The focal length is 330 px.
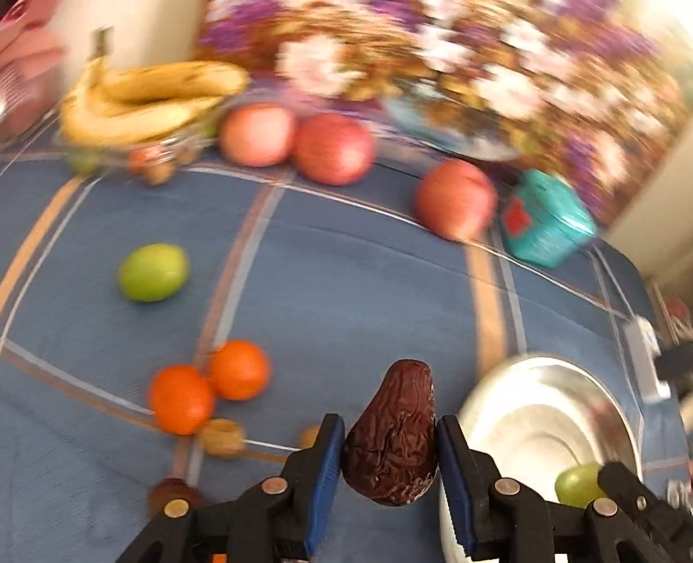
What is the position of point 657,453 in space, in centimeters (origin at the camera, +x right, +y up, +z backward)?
(39.1, -20.1, -23.5)

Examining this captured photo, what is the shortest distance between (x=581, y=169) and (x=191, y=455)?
1.591 ft

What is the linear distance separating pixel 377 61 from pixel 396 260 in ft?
0.705

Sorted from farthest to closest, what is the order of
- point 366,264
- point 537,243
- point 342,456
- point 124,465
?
point 537,243 → point 366,264 → point 124,465 → point 342,456

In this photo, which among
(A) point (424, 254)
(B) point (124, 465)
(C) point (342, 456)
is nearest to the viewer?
(C) point (342, 456)

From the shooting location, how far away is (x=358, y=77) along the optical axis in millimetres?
305

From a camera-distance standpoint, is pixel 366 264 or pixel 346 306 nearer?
pixel 346 306

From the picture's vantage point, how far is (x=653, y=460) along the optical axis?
22.7 centimetres

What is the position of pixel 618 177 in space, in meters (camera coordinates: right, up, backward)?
(0.345, 0.157, -0.314)

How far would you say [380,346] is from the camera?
23.4 cm

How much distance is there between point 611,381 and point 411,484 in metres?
0.329

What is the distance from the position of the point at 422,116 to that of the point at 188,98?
9.45 inches

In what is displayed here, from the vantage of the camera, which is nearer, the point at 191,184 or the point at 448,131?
the point at 191,184

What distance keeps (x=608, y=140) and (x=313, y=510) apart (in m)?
0.458

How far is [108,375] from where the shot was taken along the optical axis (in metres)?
0.175

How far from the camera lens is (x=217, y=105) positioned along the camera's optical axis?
28.4 centimetres

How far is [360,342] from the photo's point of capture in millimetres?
233

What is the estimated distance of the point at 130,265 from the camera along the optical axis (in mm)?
194

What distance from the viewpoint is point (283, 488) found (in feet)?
0.232

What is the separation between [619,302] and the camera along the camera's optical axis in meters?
0.372

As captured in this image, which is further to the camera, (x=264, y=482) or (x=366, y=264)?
(x=366, y=264)

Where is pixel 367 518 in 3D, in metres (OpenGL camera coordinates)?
(0.009, -0.142, -0.164)

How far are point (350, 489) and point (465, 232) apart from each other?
244mm
